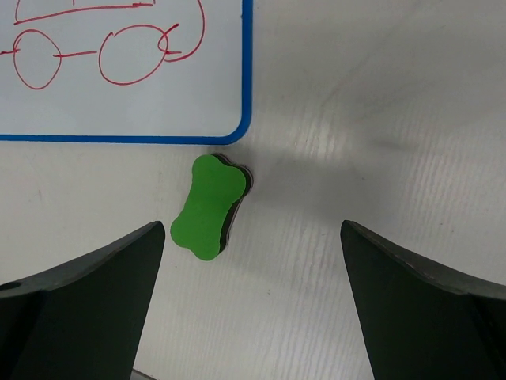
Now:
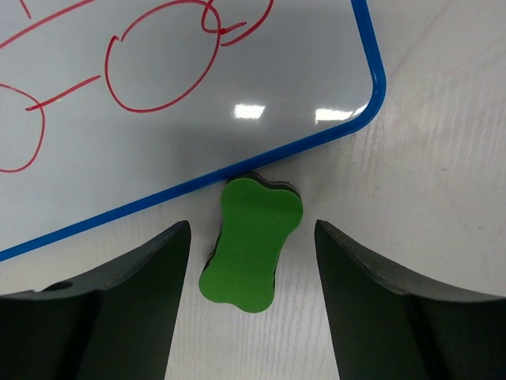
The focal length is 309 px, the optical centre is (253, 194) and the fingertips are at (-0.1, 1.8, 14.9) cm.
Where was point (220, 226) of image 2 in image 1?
[190, 188]
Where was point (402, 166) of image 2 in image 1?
[331, 170]
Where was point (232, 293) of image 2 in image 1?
[191, 241]
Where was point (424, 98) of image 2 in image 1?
[349, 121]
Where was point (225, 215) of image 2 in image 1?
[193, 180]
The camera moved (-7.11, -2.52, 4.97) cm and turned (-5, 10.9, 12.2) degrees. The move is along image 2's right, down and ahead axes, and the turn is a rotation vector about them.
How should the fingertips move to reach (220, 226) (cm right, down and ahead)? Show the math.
Same point in image 1: (190, 188)
Lens distortion: small
With the camera's turn undone = (190, 188) rotated by (5, -10.9, -12.2) degrees = (123, 181)
Parallax in x = 123 - 220 = -97 px
Pixels from centre = 123 - 253 = -130 px
Depth = (focal length × move right - pixels from centre × move ahead) / parallax = (309 × (-7.11) - (-130) × 4.97) / (-97) = (-2196.99 - (-646.1)) / (-97) = -1550.89 / (-97) = 16.0 cm
Right of the camera = (x - centre x) × depth / focal length = (220 - 253) × 16.0 / 309 = -1.7 cm
Down from the camera = (y - centre y) × depth / focal length = (226 - 194) × 16.0 / 309 = 1.7 cm
From the fingertips = (right, down, depth) - fingertips = (-1.7, 1.7, 16.0) - (-0.1, 1.8, 14.9) = (-1.6, -0.1, 1.1) cm
Is that point where the fingertips would close? maybe
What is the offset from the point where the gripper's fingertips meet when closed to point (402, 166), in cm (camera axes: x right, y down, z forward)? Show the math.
Same point in image 1: (331, 170)
Lens distortion: small
With the camera's turn undone = (331, 170) rotated by (5, -10.9, -12.2) degrees = (262, 134)
Parallax in x = 262 - 402 = -140 px
Pixels from centre = 262 - 253 = 9 px
Depth = (focal length × move right - pixels from centre × move ahead) / parallax = (309 × (-7.11) - 9 × 4.97) / (-140) = (-2196.99 - 44.73) / (-140) = -2241.72 / (-140) = 16.0 cm
Right of the camera = (x - centre x) × depth / focal length = (402 - 253) × 16.0 / 309 = 7.7 cm
Down from the camera = (y - centre y) × depth / focal length = (166 - 194) × 16.0 / 309 = -1.4 cm
From the fingertips = (right, down, depth) - fingertips = (7.7, -1.4, 16.0) - (-0.1, 1.8, 14.9) = (7.8, -3.2, 1.1) cm
Is that point where the fingertips would close? no
